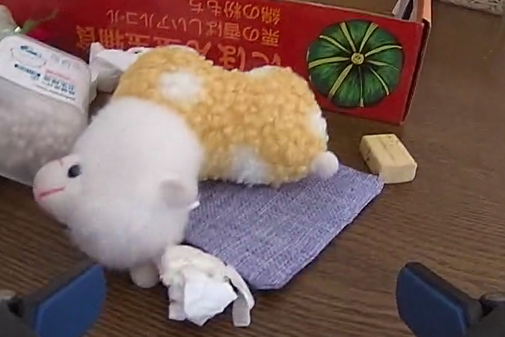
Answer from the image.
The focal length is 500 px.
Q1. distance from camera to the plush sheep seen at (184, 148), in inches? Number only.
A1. 8

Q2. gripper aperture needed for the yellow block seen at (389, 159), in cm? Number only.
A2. 3

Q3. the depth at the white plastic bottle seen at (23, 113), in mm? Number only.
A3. 212

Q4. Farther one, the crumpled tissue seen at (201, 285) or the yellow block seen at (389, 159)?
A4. yellow block

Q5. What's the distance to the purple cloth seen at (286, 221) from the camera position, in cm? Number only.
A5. 22

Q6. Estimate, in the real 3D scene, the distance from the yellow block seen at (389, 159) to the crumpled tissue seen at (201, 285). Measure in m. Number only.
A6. 0.14

